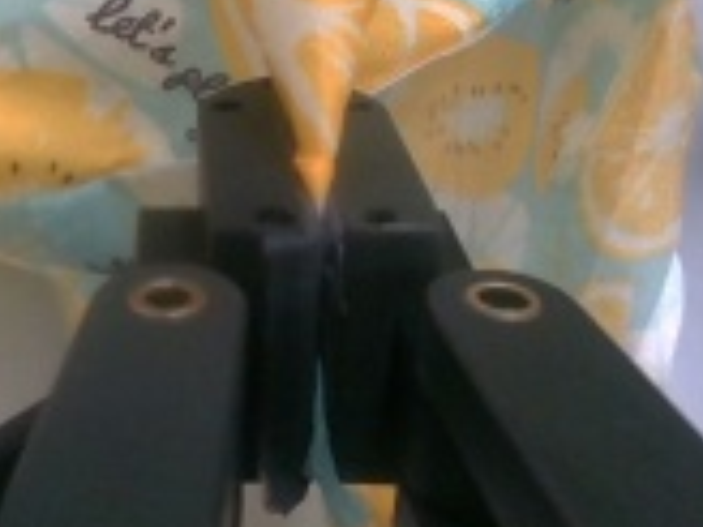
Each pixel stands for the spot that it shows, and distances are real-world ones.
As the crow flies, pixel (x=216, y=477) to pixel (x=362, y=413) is 3.4cm.
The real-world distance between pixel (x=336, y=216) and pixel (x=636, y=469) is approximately 4.0cm.
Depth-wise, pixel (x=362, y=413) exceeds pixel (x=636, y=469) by 2.9cm.
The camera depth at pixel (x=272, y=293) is 8.9cm.
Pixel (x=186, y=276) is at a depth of 8.4cm.
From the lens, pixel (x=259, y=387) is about 9.1cm away.
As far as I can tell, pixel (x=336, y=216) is 9.4cm from the camera.
